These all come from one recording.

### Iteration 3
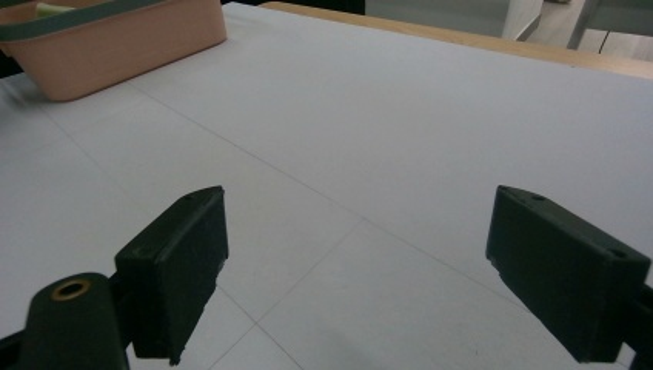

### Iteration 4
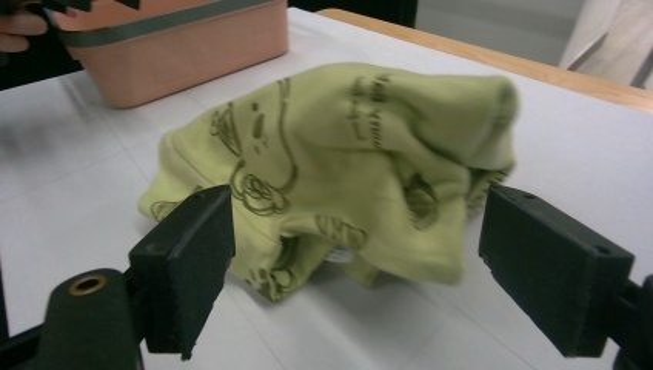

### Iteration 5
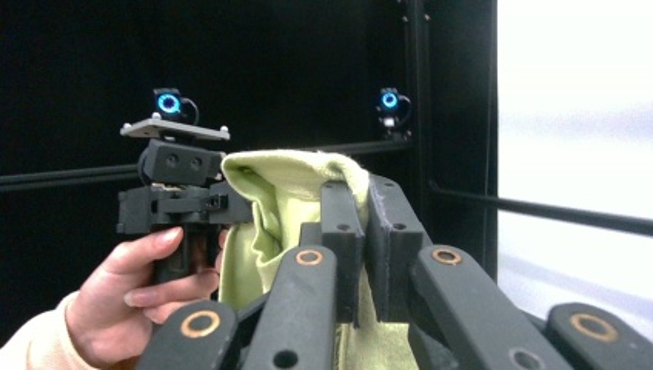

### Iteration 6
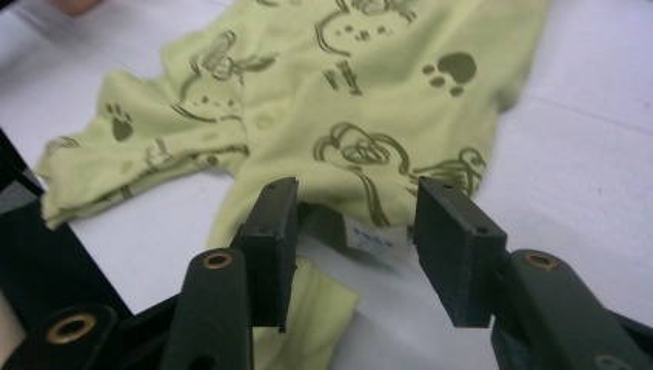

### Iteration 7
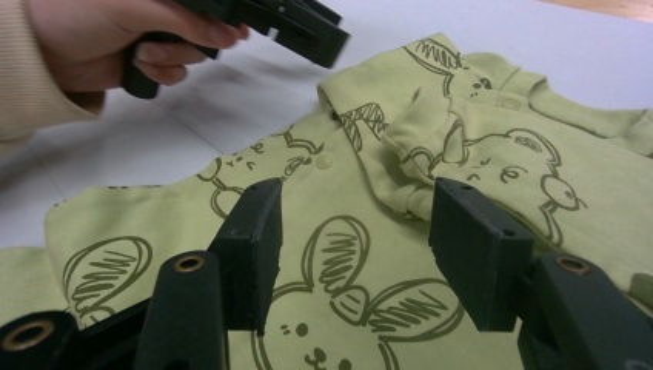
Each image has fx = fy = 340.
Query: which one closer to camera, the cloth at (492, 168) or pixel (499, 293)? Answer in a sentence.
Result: Of the cloth at (492, 168) and pixel (499, 293), nearest the camera position is pixel (499, 293).
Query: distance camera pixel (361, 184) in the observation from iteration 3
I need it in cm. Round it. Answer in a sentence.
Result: The camera depth at pixel (361, 184) in the observation from iteration 3 is 25 centimetres.
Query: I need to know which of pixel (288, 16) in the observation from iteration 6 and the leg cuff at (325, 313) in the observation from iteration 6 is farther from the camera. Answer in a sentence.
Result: Of pixel (288, 16) in the observation from iteration 6 and the leg cuff at (325, 313) in the observation from iteration 6, the one with the larger depth is pixel (288, 16) in the observation from iteration 6.
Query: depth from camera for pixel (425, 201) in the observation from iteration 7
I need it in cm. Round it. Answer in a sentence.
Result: The depth of pixel (425, 201) in the observation from iteration 7 is 16 centimetres.
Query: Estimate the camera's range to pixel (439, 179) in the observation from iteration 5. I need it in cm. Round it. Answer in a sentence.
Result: The image puts pixel (439, 179) in the observation from iteration 5 at a depth of 151 centimetres.
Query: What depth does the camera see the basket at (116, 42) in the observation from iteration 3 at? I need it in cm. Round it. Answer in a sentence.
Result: The distance from the camera to the basket at (116, 42) in the observation from iteration 3 is 39 centimetres.
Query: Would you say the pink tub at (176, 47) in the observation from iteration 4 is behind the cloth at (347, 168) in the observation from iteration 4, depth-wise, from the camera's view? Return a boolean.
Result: true
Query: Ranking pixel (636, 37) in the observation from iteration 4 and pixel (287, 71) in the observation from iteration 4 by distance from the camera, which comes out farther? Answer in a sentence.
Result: When pixel (636, 37) in the observation from iteration 4 and pixel (287, 71) in the observation from iteration 4 are compared by camera distance, the farther is pixel (636, 37) in the observation from iteration 4.
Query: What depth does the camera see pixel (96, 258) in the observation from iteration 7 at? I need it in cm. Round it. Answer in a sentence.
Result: Seen from the camera, pixel (96, 258) in the observation from iteration 7 lies at a depth of 16 centimetres.
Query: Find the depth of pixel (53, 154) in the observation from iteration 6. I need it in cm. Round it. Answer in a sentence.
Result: The camera depth at pixel (53, 154) in the observation from iteration 6 is 22 centimetres.
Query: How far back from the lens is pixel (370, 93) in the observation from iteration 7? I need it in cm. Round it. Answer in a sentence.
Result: The camera's distance to pixel (370, 93) in the observation from iteration 7 comes out to 22 centimetres.
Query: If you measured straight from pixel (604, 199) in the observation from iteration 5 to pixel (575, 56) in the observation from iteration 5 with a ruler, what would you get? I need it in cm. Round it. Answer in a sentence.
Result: The vector from pixel (604, 199) in the observation from iteration 5 to pixel (575, 56) in the observation from iteration 5 has a length of 63 centimetres.
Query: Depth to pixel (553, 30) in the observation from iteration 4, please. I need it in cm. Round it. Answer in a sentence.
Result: Pixel (553, 30) in the observation from iteration 4 appears at a camera distance of 141 centimetres.
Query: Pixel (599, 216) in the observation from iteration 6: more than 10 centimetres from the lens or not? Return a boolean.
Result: true
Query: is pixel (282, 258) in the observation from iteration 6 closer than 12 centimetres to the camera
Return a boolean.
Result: true
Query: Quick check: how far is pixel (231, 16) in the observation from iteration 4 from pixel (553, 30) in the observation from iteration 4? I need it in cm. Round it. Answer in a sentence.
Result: A straight line from pixel (231, 16) in the observation from iteration 4 to pixel (553, 30) in the observation from iteration 4 would be 156 centimetres long.
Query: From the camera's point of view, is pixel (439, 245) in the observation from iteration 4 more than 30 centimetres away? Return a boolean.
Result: false
